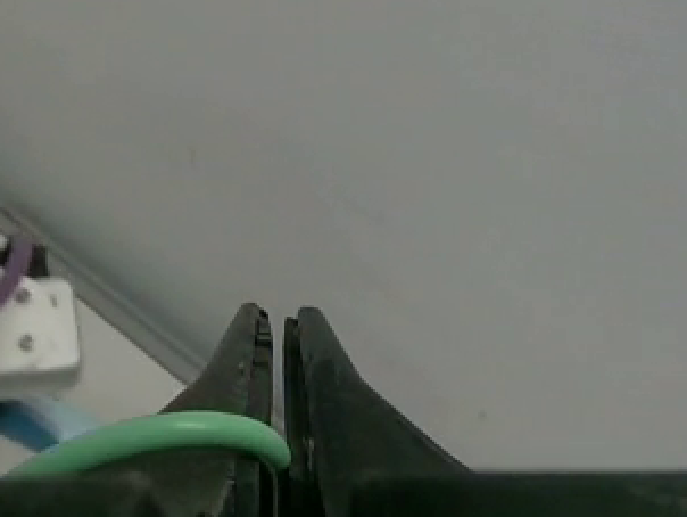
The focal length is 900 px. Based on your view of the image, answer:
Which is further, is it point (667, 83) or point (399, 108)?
point (399, 108)

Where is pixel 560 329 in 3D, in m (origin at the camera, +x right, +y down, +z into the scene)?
(0.180, 0.058, 0.767)

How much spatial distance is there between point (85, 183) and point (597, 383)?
633mm

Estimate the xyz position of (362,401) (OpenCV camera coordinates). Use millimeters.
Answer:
(2, 16, 103)

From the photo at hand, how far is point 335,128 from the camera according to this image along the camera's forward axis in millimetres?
827

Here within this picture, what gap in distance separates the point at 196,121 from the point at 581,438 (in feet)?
1.583

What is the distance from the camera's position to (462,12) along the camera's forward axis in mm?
715

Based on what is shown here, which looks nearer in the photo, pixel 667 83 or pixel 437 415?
pixel 667 83

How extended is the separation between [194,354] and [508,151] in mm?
468

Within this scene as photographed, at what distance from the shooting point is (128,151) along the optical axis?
3.283 feet

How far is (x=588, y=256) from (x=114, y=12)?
0.556m

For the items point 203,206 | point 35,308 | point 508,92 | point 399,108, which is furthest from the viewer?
point 203,206

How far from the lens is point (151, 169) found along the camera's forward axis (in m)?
0.990

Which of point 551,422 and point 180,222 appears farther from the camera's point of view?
point 180,222

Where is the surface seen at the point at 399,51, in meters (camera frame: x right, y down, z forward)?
(0.047, -0.178, 0.761)

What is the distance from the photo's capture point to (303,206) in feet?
2.893

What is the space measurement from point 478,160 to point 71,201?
563 mm

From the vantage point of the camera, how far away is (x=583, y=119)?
0.692 metres

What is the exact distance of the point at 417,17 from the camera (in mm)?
739

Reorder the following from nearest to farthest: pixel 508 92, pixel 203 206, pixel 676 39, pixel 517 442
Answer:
pixel 676 39, pixel 508 92, pixel 517 442, pixel 203 206

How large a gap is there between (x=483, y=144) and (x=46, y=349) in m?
0.482

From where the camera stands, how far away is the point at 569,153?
707 millimetres

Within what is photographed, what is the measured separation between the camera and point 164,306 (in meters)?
1.055
